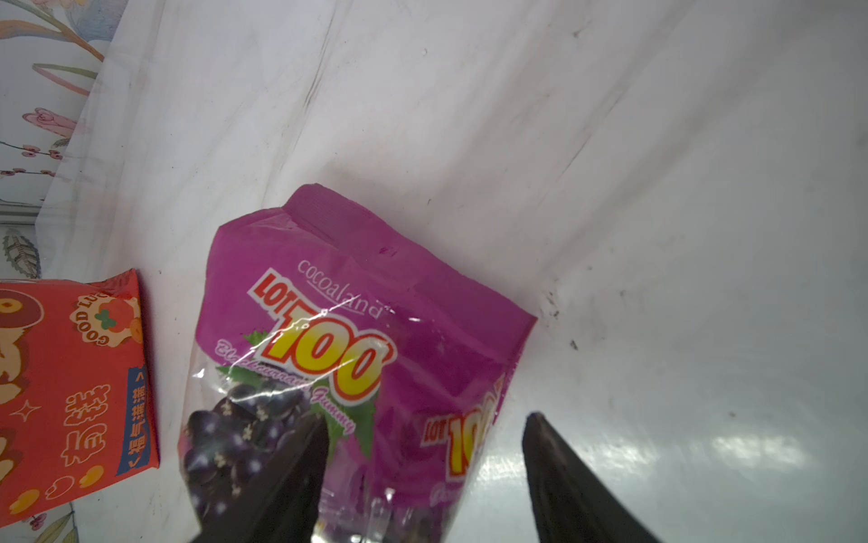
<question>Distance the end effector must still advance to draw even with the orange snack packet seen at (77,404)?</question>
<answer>12.1 centimetres</answer>
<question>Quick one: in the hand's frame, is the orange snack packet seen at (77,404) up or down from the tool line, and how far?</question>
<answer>Down by 13.7 centimetres</answer>
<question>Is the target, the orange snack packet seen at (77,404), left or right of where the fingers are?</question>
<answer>Left</answer>
